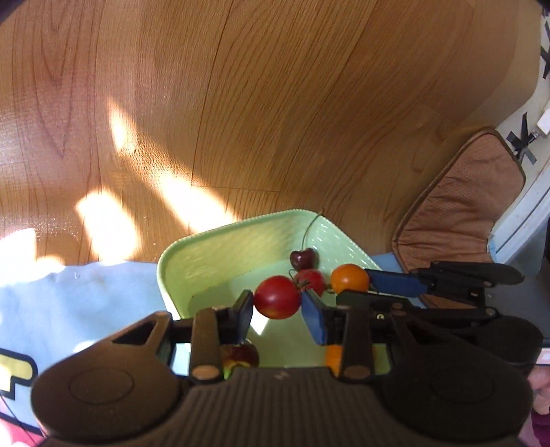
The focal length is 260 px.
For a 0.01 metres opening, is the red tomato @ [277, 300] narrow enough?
No
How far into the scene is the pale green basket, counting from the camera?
I'd say 0.201 metres.
